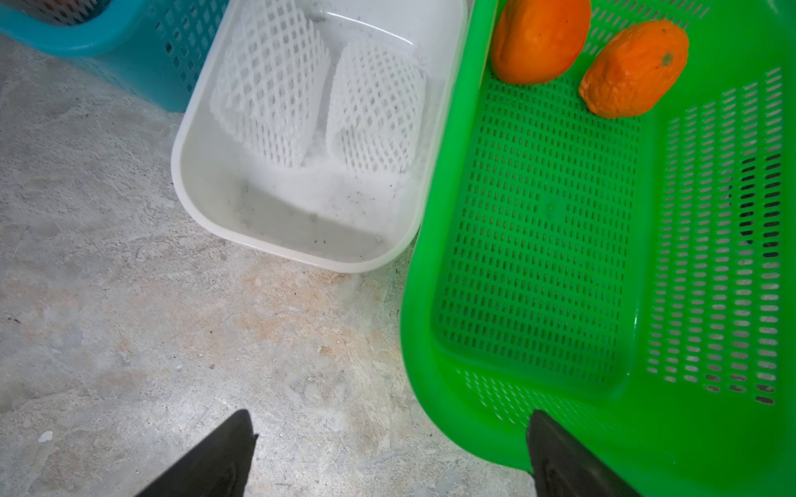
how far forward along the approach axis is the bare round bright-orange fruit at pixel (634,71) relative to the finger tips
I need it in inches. 8.6 inches.
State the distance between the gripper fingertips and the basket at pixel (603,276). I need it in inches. 10.7 inches.
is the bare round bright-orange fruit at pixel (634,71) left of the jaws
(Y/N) N.
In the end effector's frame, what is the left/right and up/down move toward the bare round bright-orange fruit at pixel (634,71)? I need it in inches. Right 8.2 inches and up 4.6 inches.
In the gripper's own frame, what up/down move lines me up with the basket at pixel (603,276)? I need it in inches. Down 1.6 inches.
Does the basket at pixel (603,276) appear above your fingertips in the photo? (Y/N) Y.
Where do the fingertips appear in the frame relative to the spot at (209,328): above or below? Below.
